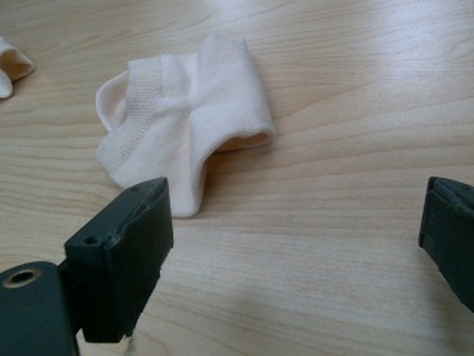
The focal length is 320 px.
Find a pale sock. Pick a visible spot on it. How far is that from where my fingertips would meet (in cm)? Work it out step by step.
Where the fingertips would meet: pixel (296, 196), depth ≈ 11.2 cm
Pale sock: pixel (182, 109), depth ≈ 16.2 cm
Ahead = object depth − fingertip depth = 16.2 − 11.2 = 5.0 cm
Right of the fingertips ≈ -5.3 cm
Down from the fingertips ≈ -4.1 cm
Total distance = √(ahead² + right² + down²) = √(5.0² + (-5.3)² + (-4.1)²) = 8.4 cm
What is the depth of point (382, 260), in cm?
10.9
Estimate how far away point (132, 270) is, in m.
0.071
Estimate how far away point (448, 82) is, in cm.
14.7
